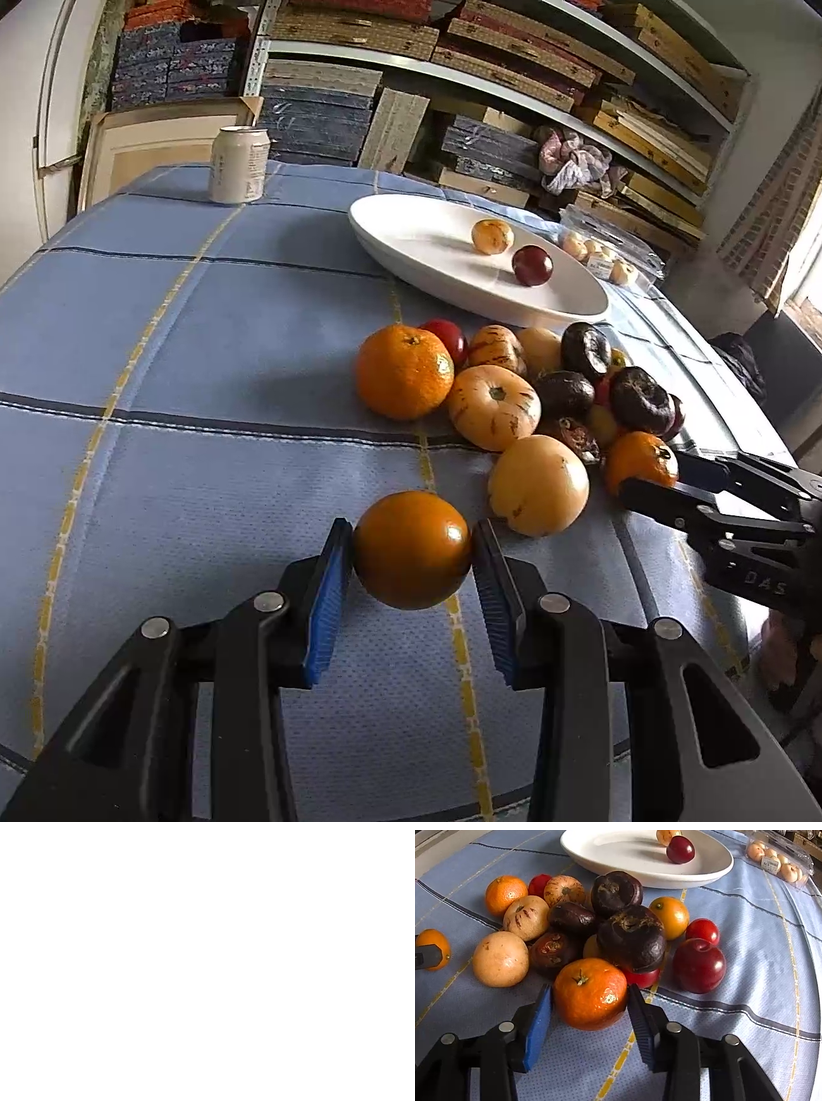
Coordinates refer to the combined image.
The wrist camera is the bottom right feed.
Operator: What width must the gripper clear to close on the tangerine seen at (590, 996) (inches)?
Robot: Approximately 1.7 in.
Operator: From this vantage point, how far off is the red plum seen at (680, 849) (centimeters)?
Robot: 23.1 cm or so.
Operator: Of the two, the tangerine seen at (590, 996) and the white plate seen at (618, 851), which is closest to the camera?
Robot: The tangerine is the nearer one.
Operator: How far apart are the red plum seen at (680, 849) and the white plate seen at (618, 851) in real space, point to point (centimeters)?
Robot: It's about 9.7 cm.
